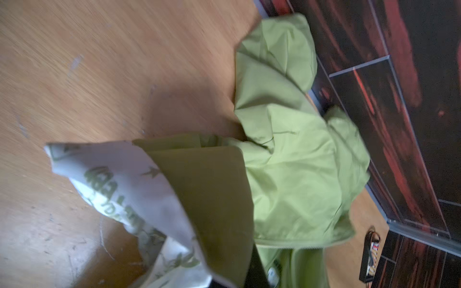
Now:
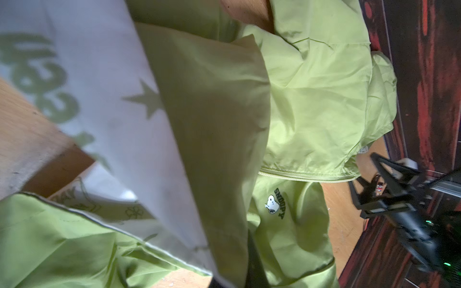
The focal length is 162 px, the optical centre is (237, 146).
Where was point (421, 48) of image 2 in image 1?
[374, 122]
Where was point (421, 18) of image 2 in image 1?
[366, 102]
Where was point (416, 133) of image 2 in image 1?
[398, 190]
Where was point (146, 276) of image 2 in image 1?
out of view
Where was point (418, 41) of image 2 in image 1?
[370, 118]
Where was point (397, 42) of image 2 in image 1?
[354, 117]
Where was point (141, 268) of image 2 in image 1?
out of view
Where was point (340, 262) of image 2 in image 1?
out of view
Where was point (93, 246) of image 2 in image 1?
out of view
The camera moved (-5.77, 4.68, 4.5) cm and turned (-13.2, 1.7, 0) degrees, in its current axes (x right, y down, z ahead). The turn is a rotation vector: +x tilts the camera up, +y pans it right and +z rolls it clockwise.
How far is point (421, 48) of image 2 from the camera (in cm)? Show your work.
Same point in image 1: (374, 122)
Lens distortion: small, but non-square pixels can throw off triangulation
Depth ≈ 33.0 cm
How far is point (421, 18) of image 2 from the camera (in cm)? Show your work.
Same point in image 1: (366, 102)
Lens distortion: small, but non-square pixels can throw off triangulation
Depth ≈ 29.6 cm
